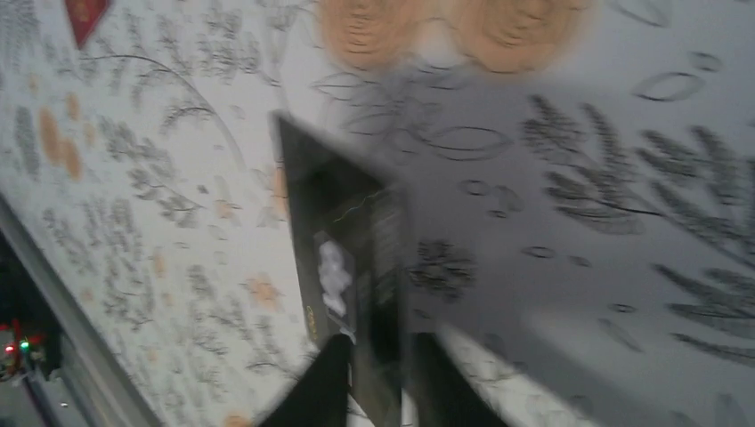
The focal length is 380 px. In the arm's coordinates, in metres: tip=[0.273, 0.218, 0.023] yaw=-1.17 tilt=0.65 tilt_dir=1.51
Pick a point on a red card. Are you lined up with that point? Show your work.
Red card: at (79, 20)
Spot straight below the gripper: (423, 325)
Offset right in the image ≈ -0.215 m
Offset up in the image ≈ 0.125 m
Image right, in the arm's axes = (cos(yaw), sin(yaw)) = (cos(-1.17), sin(-1.17)) = (0.390, -0.921)
Image up, in the arm's axes = (-sin(yaw), cos(yaw)) = (0.921, 0.390)
Move = offset right · image right + offset up · image up = -0.215 · (0.390, -0.921) + 0.125 · (0.921, 0.390) = (0.031, 0.247) m
Target = tip + move = (0.273, 0.218) + (0.031, 0.247) = (0.304, 0.465) m
Length of the move = √(0.031² + 0.247²) = 0.249 m
Lined up (within 0.02 m)? 0.249 ≥ 0.02, so no
